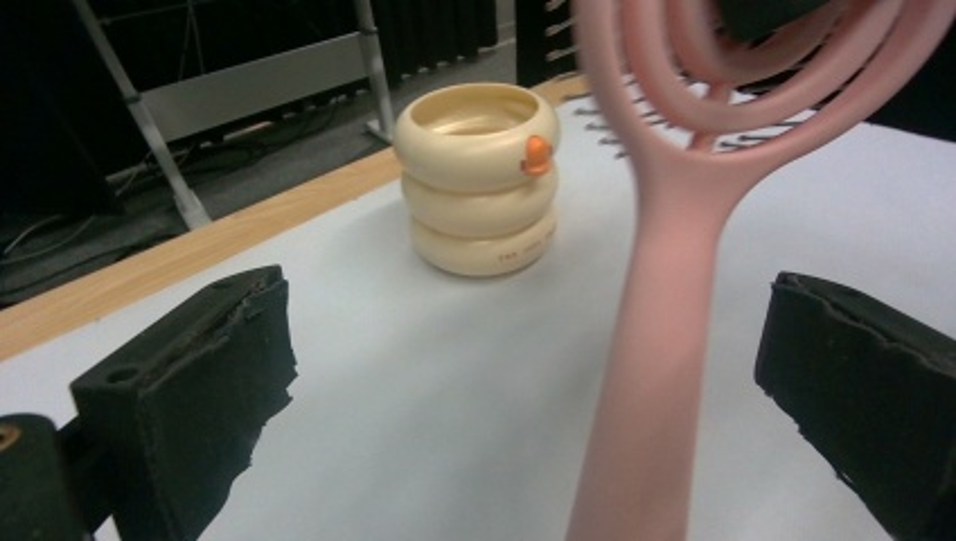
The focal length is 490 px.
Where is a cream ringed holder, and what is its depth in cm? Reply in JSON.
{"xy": [481, 181], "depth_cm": 27.4}
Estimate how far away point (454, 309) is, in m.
0.307
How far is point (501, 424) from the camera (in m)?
0.243
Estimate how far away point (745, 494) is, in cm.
20.9
